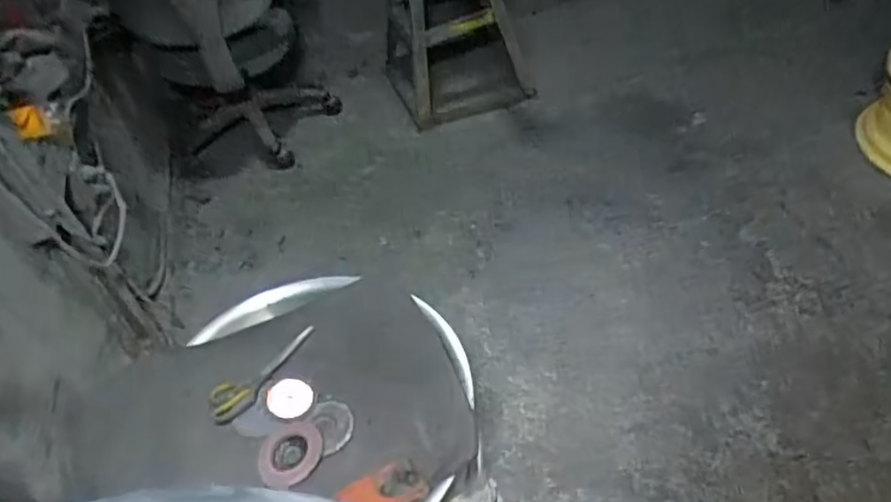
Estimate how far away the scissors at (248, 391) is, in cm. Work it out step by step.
Edge pixels: (209, 407), (315, 330)
Real span parallel to the image plane ≈ 19.7 cm
Apparent span = √((315 − 209)² + (407 − 330)²) = 131 px
Focal length ≈ 640 px
Depth = focal length × real span ÷ apparent span = 640 × 19.7 ÷ 131 = 96.2 cm
